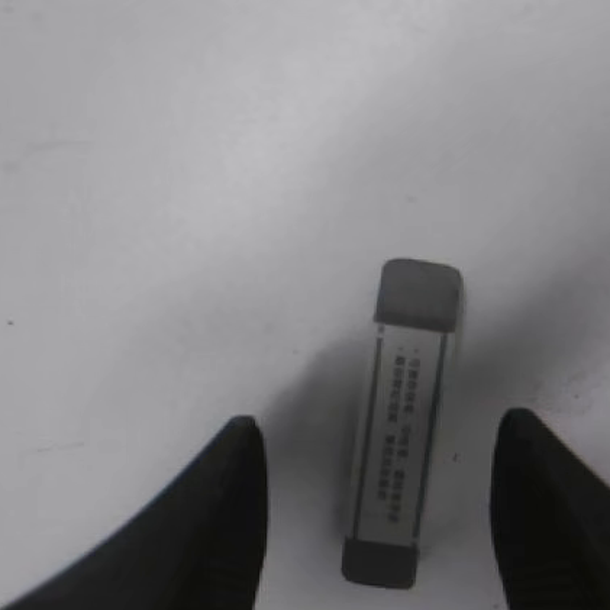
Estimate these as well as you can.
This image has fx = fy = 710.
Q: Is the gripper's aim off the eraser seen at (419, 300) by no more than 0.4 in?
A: No
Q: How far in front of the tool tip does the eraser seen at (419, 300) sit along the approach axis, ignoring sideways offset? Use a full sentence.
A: Depth-wise, along the approach, the eraser seen at (419, 300) lies in front of the fingers by 0.9 in.
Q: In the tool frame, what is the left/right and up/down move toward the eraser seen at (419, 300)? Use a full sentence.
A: To line the gripper up with the eraser seen at (419, 300) in its own frame, it should move 0.3 in right and 0.9 in up.
